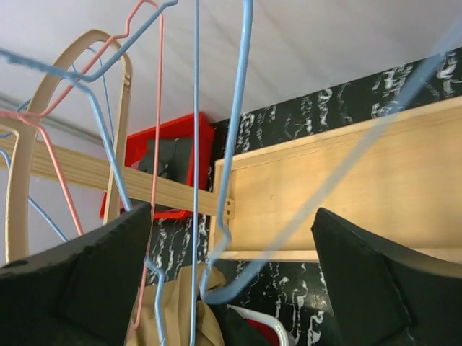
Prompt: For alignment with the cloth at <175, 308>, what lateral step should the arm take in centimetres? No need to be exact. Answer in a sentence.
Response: I need to move sideways to line up with the cloth at <175, 308>, and the move is 10 cm left.

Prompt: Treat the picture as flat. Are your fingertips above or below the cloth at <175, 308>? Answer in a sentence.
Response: The fingertips appear above the cloth at <175, 308> in the picture.

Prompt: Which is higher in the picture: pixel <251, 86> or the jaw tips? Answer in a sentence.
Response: Pixel <251, 86> is higher in the picture.

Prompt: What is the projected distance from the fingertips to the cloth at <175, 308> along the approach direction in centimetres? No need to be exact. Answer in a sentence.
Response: In the pointing direction, the distance still to close between the jaws and the cloth at <175, 308> is 5 cm.

